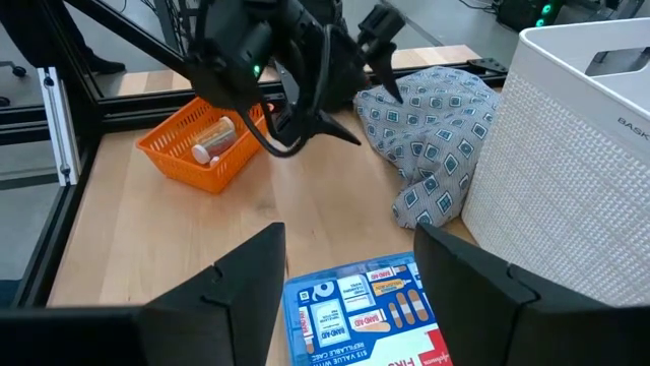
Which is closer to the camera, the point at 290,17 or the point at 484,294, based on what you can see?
the point at 484,294

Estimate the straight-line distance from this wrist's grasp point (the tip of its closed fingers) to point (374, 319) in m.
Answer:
0.193

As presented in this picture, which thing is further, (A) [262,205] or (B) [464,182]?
(A) [262,205]

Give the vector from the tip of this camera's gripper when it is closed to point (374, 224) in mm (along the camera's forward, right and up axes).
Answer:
(287, 50, -31)

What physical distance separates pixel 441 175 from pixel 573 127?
0.458 feet

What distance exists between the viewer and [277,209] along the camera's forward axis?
0.407 metres

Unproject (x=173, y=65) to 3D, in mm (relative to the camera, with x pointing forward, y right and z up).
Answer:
(457, -210, 164)

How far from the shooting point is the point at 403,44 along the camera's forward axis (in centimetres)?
265.5

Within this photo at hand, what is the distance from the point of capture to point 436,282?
9.1 centimetres

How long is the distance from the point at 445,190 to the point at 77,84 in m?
0.499

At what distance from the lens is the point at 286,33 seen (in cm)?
26.7

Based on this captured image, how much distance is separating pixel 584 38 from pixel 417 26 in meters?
2.996

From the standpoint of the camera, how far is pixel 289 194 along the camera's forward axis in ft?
1.396

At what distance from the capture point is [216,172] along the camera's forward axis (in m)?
0.396

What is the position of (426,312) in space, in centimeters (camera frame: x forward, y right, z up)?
(27.8, 8.7, -11.0)

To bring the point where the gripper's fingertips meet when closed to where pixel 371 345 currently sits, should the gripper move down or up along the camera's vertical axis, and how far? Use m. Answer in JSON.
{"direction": "down", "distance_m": 0.110}

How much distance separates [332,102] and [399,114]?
0.591 feet

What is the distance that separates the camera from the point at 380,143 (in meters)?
0.481

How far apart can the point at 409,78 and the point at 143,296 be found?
1.530ft

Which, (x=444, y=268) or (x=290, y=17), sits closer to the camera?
(x=444, y=268)

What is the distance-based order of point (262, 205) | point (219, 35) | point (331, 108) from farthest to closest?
point (262, 205) > point (331, 108) > point (219, 35)

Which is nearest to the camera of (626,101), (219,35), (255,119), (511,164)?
(626,101)

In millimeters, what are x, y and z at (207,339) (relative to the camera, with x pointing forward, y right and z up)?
(49, -17, -23)

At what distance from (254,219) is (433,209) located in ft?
0.680

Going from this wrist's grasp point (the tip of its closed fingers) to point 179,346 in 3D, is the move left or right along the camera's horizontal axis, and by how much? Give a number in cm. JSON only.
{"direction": "left", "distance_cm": 2.9}

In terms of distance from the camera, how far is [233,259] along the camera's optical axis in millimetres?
77

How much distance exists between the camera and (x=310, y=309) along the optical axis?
0.280 metres
